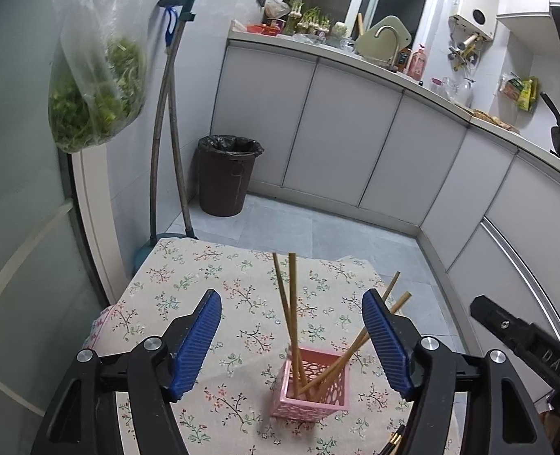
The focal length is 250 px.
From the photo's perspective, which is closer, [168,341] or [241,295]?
[168,341]

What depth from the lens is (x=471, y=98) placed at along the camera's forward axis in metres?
1.17

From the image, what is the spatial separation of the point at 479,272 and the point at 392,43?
1299 millimetres

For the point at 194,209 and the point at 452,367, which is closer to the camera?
the point at 452,367

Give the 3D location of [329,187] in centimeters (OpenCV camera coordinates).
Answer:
(24.7, -19.9, 123.1)

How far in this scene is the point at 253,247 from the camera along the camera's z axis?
0.99 metres

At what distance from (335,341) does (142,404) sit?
0.39m

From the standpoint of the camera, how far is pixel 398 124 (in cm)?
100.2

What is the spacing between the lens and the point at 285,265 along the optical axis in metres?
0.51

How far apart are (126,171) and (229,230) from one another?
1.779ft

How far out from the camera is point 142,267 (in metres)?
0.44

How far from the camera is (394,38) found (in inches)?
40.86

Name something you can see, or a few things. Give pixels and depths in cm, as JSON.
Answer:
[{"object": "pink holder", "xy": [312, 389], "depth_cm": 27.4}]

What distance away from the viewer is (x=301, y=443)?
24.5 centimetres

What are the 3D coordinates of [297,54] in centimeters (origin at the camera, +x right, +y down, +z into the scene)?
(6.4, -73.6, 89.1)

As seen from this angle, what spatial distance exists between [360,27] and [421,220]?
1.35 metres

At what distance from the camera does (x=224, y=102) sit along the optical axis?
1.04 meters

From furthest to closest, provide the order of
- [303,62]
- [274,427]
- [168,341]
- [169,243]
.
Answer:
[303,62]
[169,243]
[274,427]
[168,341]
